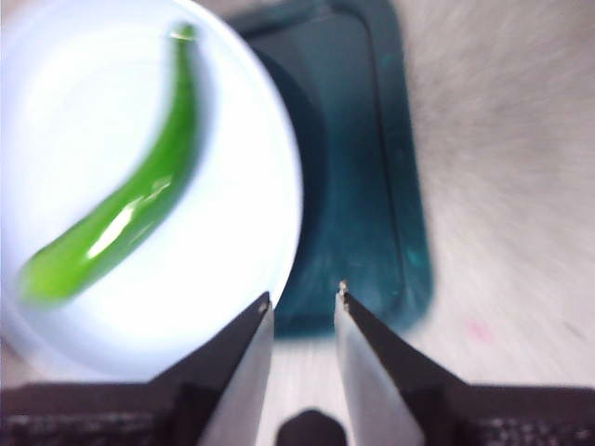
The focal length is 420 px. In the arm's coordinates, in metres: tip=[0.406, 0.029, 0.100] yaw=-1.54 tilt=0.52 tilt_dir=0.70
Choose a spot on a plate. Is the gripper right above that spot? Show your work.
Plate: pixel (87, 67)
Spot straight below the gripper: (360, 290)
Offset right in the image ≈ -0.139 m
Offset up in the image ≈ 0.111 m
Image right, in the arm's axes = (cos(yaw), sin(yaw)) = (cos(-1.54), sin(-1.54)) = (0.031, -1.000)
Image up, in the arm's axes = (-sin(yaw), cos(yaw)) = (1.000, 0.031)
Move = offset right * image right + offset up * image up = -0.139 * (0.031, -1.000) + 0.111 * (1.000, 0.031) = (0.107, 0.142) m
Goal = tip + move = (0.406, 0.029) + (0.107, 0.142) = (0.513, 0.171) m
Distance to move = sqrt(0.107^2 + 0.142^2) = 0.178 m
Lined up (within 0.02 m)? 0.178 >= 0.02, so no
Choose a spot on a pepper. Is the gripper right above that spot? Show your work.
Pepper: pixel (85, 253)
Spot straight below the gripper: (360, 290)
Offset right in the image ≈ -0.130 m
Offset up in the image ≈ 0.015 m
Image right, in the arm's axes = (cos(yaw), sin(yaw)) = (cos(-1.54), sin(-1.54)) = (0.031, -1.000)
Image up, in the arm's axes = (-sin(yaw), cos(yaw)) = (1.000, 0.031)
Move = offset right * image right + offset up * image up = -0.130 * (0.031, -1.000) + 0.015 * (1.000, 0.031) = (0.011, 0.130) m
Goal = tip + move = (0.406, 0.029) + (0.011, 0.130) = (0.417, 0.159) m
Distance to move = sqrt(0.011^2 + 0.130^2) = 0.130 m
Lined up (within 0.02 m)? 0.130 >= 0.02, so no
